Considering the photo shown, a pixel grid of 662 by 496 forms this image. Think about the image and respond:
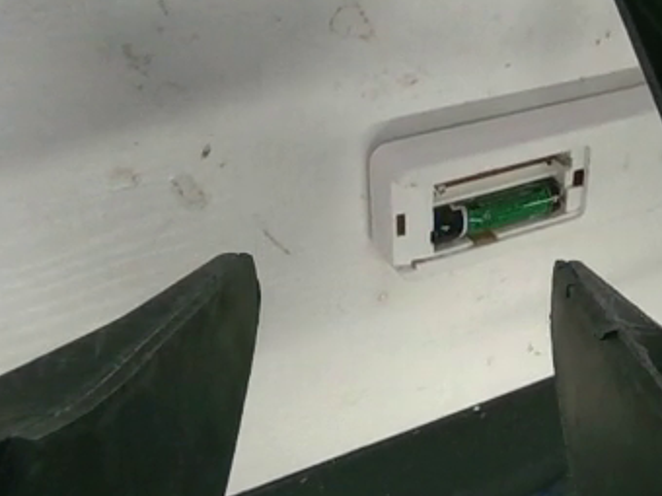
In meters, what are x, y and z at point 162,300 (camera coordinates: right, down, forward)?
(-0.023, 0.007, 0.124)

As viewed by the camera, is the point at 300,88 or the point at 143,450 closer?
the point at 143,450

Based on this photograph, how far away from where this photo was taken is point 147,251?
0.22 meters

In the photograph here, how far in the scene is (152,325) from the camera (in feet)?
0.36

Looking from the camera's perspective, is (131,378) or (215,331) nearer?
(131,378)

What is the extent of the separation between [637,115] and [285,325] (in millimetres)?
121

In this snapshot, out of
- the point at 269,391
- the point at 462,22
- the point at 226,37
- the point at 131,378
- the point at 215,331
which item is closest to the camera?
the point at 131,378

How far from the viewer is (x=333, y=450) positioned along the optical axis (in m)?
0.28

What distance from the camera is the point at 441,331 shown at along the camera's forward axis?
276mm

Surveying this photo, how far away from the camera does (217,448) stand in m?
0.13

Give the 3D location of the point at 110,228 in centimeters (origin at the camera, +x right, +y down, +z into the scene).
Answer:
(-5.3, -0.5, 21.5)

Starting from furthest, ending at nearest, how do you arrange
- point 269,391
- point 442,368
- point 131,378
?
point 442,368
point 269,391
point 131,378

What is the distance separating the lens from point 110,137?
0.667 ft

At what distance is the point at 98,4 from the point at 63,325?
83 millimetres

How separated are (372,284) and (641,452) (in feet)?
0.57

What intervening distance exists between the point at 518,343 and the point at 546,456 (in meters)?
0.06

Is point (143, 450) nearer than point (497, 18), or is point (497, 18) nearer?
point (143, 450)

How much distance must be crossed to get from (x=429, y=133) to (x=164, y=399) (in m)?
0.15

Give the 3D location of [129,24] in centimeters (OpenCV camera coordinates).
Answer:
(-4.5, -5.1, 19.2)

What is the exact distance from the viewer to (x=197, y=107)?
208 millimetres

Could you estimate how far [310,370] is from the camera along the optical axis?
10.33 inches

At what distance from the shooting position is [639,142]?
0.882ft
